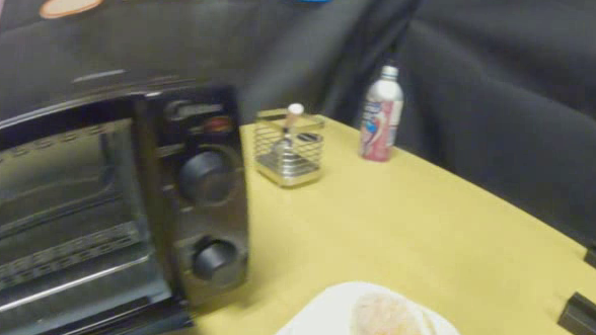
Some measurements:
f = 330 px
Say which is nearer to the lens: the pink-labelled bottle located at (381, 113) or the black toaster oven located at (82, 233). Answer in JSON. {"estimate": "black toaster oven"}
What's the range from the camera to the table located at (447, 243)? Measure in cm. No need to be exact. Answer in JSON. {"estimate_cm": 35}
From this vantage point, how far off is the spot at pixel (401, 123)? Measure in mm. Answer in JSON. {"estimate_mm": 1008}
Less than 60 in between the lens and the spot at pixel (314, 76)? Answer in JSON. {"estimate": true}
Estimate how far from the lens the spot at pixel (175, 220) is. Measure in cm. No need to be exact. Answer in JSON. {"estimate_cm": 19}
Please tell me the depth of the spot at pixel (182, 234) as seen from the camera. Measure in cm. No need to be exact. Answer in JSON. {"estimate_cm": 20}
